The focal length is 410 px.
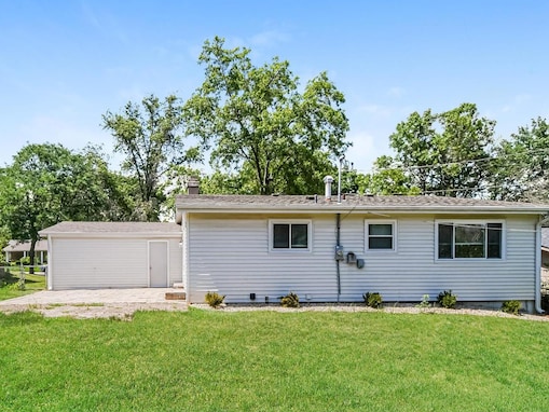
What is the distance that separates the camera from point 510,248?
11.8 metres

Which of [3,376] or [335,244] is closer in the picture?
[3,376]

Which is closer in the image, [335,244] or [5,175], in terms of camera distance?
[335,244]

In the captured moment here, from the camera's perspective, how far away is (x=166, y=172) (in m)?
30.8

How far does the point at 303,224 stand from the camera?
11829 mm

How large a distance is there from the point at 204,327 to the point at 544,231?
16344mm

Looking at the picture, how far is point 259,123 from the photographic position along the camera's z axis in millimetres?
25361

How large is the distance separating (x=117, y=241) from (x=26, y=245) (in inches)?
1481

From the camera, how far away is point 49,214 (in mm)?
27608

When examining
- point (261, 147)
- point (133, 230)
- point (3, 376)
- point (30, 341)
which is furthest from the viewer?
point (261, 147)

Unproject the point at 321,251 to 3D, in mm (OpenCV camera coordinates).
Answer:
(1390, 1330, 11772)

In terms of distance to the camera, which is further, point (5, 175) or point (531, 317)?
point (5, 175)

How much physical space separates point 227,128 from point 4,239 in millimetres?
23273

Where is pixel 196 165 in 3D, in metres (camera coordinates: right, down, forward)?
(-5.46, -2.87, 28.94)

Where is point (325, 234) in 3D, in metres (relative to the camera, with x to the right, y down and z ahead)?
(1.49, 0.83, 11.80)

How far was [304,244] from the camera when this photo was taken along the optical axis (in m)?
11.8

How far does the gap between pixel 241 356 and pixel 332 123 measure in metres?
21.8

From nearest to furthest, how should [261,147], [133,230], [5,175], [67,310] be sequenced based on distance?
[67,310]
[133,230]
[261,147]
[5,175]

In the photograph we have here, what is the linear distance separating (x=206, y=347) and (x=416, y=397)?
3.55 meters

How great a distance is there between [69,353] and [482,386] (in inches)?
249

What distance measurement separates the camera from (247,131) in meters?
26.0

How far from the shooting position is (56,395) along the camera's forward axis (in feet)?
16.9

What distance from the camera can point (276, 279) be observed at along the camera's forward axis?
1171cm
